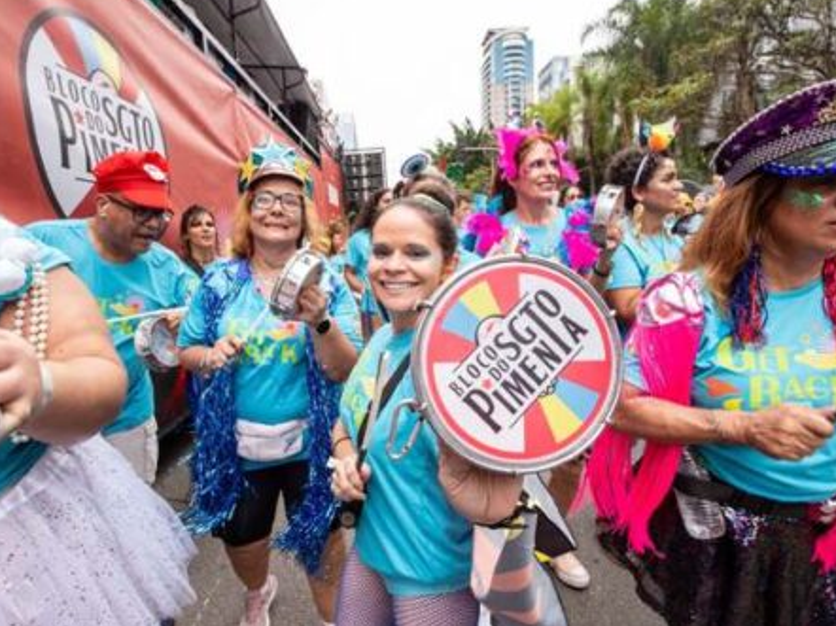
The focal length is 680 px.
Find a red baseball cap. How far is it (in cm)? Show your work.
Location: (135, 178)
Edges: (95, 167), (167, 186)
Size in pixels = √((167 - 95)² + (186 - 167)²) = 74 px
Real size ≈ 19.7 cm
Distance from the camera = focal length · real size / size in pixels = 680 · 19.7 / 74 = 181.0 cm
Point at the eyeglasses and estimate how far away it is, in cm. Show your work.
Location: (142, 210)
Edges: (106, 197), (169, 220)
Size in pixels = √((169 - 106)² + (220 - 197)²) = 67 px
Real size ≈ 17.9 cm
Distance from the camera = focal length · real size / size in pixels = 680 · 17.9 / 67 = 181.7 cm
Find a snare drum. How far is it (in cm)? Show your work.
Location: (515, 365)
Edges: (396, 458), (583, 280)
Size in pixels = √((583 - 396)² + (458 - 280)²) = 258 px
Real size ≈ 35.9 cm
Distance from the camera = focal length · real size / size in pixels = 680 · 35.9 / 258 = 94.6 cm
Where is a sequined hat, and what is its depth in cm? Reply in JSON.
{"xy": [810, 133], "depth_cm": 108.1}
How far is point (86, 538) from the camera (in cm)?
92.6
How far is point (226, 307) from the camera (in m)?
1.635
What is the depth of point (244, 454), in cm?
163.4
